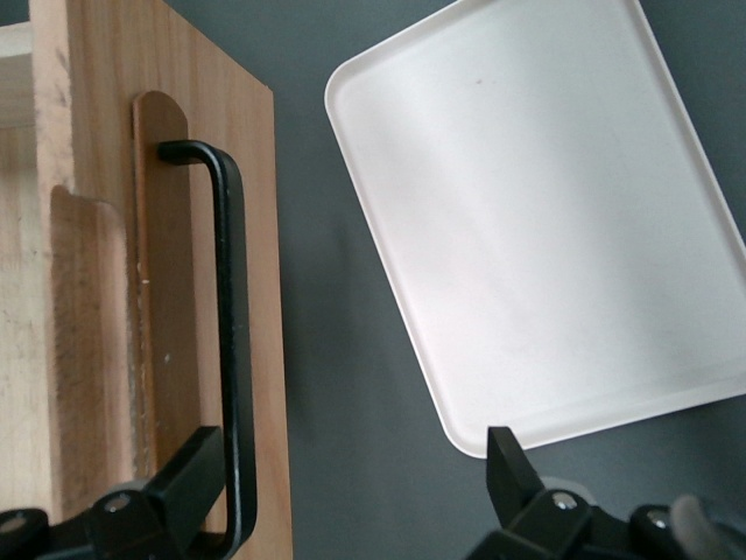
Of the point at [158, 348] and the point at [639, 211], the point at [158, 348] is higher.
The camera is 42.0 centimetres above the table.
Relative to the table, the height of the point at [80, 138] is 30.6 centimetres.
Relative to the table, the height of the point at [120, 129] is 28.9 centimetres.
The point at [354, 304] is 0.0 centimetres above the table.
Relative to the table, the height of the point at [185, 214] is 26.1 centimetres.
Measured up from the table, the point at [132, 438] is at 29.1 centimetres.
